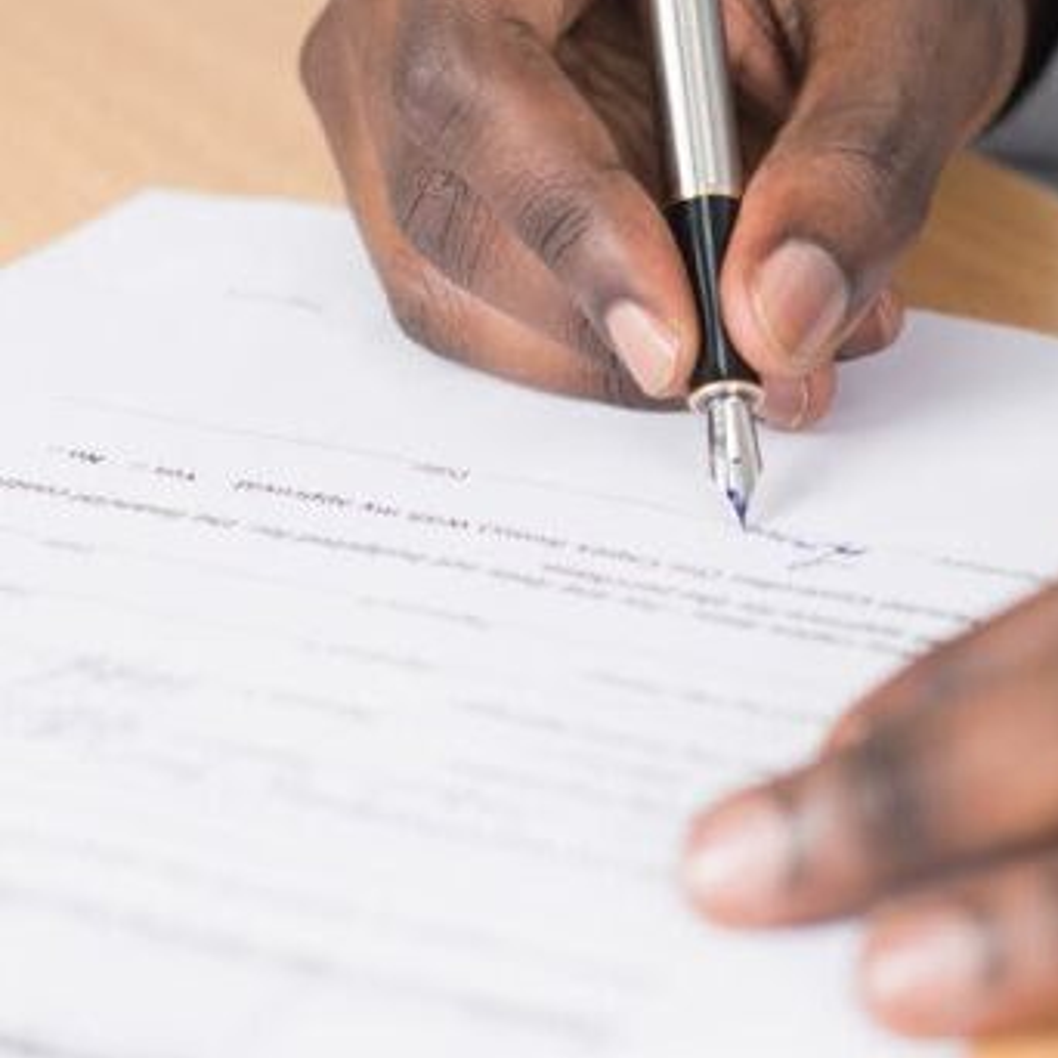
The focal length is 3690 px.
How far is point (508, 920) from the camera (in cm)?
42.1
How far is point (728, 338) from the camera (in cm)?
50.6
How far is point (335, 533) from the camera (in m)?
0.494
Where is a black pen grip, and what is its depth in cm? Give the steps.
Location: (703, 273)
Edge pixels: (700, 196), (722, 382)
Apparent size = √((722 - 700)² + (382 - 196)²) = 187 px
Actual size ≈ 2.6 cm
Depth = focal length · actual size / apparent size = 3690 · 2.6 / 187 = 51.3 cm
